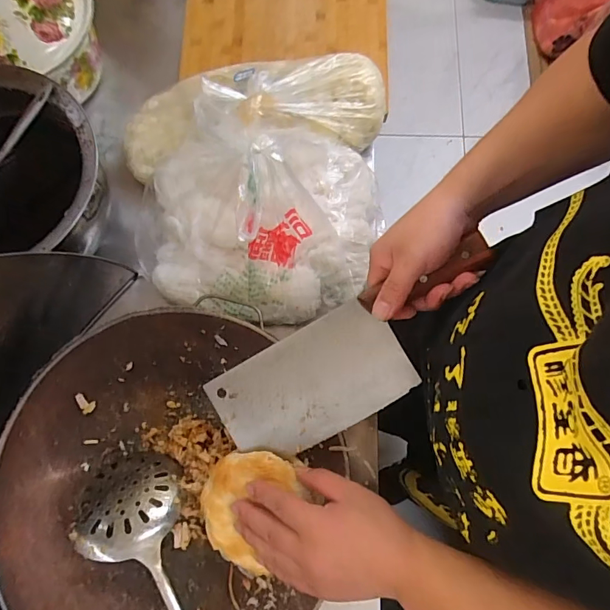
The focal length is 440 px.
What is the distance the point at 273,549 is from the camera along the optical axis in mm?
378

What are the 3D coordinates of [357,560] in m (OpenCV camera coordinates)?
(0.042, 0.203, 0.344)

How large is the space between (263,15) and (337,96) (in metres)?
0.196

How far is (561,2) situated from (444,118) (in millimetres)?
559

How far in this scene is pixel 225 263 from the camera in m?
0.539

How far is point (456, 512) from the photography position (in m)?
0.353

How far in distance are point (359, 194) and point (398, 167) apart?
99.2 cm

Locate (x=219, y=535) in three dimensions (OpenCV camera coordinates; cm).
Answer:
(-8.4, 22.6, 42.6)

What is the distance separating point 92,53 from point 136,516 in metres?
0.575

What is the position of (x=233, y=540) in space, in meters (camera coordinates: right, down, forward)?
(-0.070, 0.230, 0.423)

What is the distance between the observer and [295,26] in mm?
623

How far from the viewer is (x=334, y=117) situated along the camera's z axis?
0.552m

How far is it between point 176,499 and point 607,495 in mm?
371

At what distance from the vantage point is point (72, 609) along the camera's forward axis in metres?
0.425

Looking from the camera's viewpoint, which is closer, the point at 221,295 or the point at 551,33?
the point at 221,295

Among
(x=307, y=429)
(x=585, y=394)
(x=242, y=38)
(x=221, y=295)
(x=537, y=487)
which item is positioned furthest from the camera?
(x=242, y=38)

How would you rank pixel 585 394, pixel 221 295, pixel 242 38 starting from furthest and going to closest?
pixel 242 38 > pixel 221 295 > pixel 585 394

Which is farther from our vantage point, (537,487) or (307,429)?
(307,429)

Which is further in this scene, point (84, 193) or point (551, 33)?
point (551, 33)

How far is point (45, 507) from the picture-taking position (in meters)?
0.455

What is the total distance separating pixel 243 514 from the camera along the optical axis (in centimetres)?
40.1

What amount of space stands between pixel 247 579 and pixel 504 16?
1.953 meters

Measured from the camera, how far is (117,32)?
27.35 inches
